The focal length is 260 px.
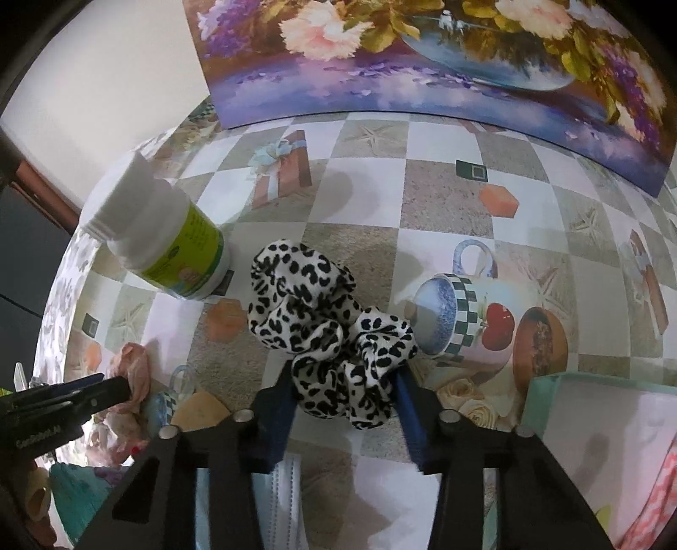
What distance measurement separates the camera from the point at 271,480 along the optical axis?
0.312 ft

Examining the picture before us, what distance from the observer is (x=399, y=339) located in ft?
0.359

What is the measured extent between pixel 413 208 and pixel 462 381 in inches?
4.37

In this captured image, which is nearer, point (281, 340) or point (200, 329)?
point (281, 340)

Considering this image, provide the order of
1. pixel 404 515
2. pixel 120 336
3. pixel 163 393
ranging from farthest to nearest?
pixel 120 336 > pixel 163 393 > pixel 404 515

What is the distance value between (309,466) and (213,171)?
27.2cm

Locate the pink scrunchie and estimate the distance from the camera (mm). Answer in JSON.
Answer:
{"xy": [131, 377], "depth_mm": 131}

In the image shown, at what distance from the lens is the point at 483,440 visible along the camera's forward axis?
0.063 m

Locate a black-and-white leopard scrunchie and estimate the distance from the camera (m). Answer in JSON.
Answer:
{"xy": [322, 313], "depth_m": 0.111}

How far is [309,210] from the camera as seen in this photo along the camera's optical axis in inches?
6.91

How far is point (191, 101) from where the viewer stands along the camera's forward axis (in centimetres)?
29.1

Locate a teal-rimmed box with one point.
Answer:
(593, 423)

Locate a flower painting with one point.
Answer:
(423, 59)

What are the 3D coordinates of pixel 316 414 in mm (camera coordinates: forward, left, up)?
(109, 12, -53)

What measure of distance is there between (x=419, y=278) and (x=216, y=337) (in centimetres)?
13.1

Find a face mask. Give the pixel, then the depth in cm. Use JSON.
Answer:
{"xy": [279, 499], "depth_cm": 9.1}

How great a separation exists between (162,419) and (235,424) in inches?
5.05

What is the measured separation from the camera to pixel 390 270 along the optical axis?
148 millimetres

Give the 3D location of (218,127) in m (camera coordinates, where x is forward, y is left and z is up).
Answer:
(0.267, 0.168, 0.230)

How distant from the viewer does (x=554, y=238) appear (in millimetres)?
132

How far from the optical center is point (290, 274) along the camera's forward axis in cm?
10.4
